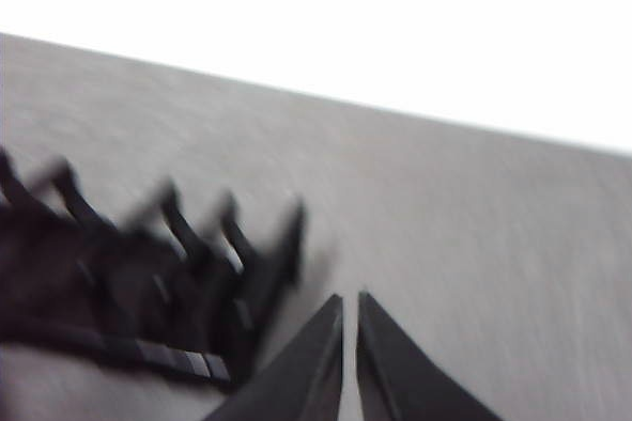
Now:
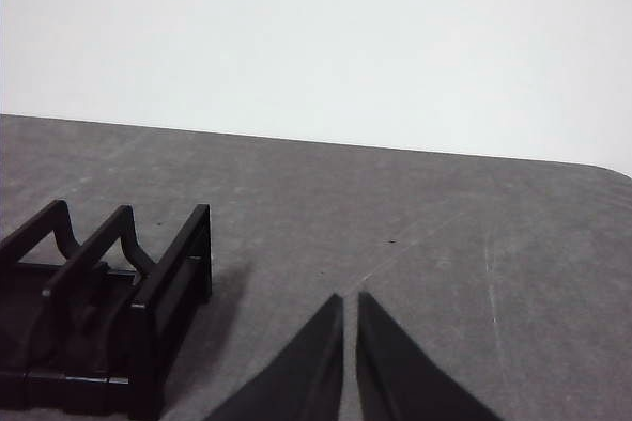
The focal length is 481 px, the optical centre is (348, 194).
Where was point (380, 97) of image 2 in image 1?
[479, 70]
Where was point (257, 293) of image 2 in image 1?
[339, 277]
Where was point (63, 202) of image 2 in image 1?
[172, 175]
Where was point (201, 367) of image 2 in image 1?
hidden
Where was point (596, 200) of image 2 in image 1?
out of view
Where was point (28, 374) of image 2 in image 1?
[136, 341]
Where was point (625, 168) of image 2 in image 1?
out of view
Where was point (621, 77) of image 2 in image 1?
out of view
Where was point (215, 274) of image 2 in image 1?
[301, 251]
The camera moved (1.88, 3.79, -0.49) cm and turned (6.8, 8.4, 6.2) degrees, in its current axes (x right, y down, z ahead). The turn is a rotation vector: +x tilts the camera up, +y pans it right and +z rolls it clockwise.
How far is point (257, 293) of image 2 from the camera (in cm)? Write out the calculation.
Same point in image 1: (339, 277)
Lens distortion: small
Without the rotation = (339, 277) rotated by (-6.8, -8.4, -6.2) degrees = (279, 343)
Disparity in y = 343 - 293 = 50 px
Pixels from centre = 343 - 194 = 149 px
Depth = (focal length * move down - pixels from centre * move ahead) / disparity = (481 * 3.79 - 149 * (-0.49)) / 50 = (1822.99 - (-73.01)) / 50 = 1896 / 50 = 37.9 cm
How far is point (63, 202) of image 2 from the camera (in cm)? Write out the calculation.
Same point in image 1: (172, 175)
Lens distortion: small
Without the rotation = (172, 175) rotated by (-6.8, -8.4, -6.2) degrees = (88, 257)
Disparity in y = 257 - 202 = 55 px
Pixels from centre = 257 - 194 = 63 px
Depth = (focal length * move down - pixels from centre * move ahead) / disparity = (481 * 3.79 - 63 * (-0.49)) / 55 = (1822.99 - (-30.87)) / 55 = 1853.86 / 55 = 33.7 cm
